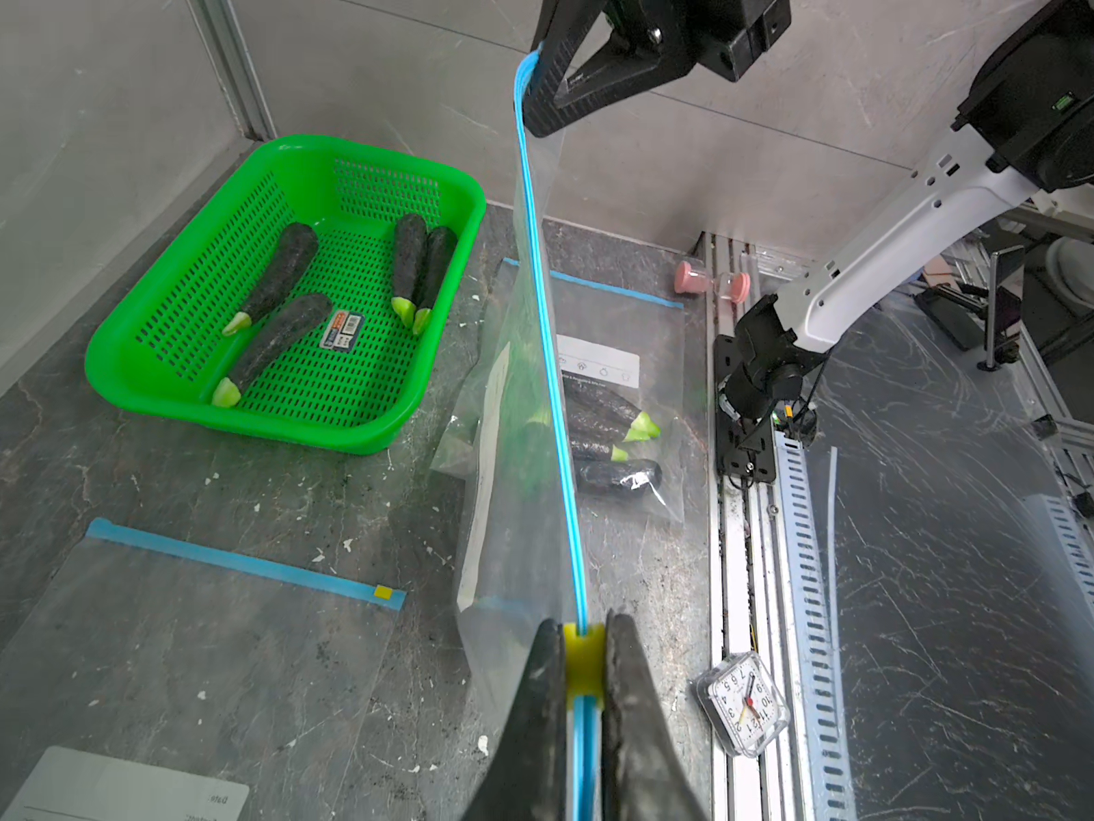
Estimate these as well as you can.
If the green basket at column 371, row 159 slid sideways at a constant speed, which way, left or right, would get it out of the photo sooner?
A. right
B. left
B. left
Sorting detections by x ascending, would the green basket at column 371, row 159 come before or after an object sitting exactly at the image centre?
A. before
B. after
A. before
